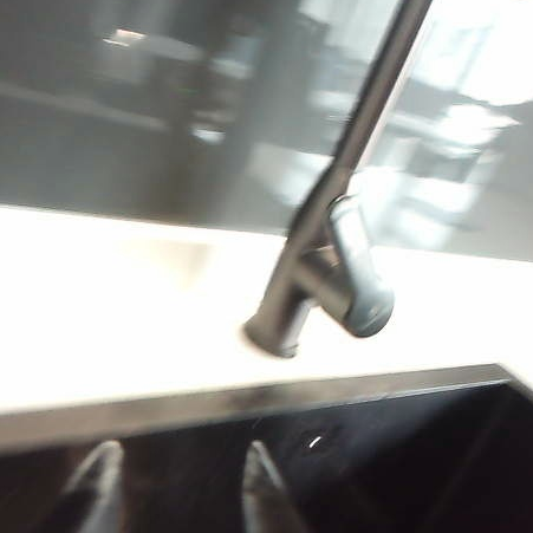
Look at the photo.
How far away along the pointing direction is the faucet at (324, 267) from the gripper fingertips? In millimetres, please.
233 mm
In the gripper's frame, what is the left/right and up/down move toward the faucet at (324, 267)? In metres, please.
right: 0.064 m, down: 0.098 m
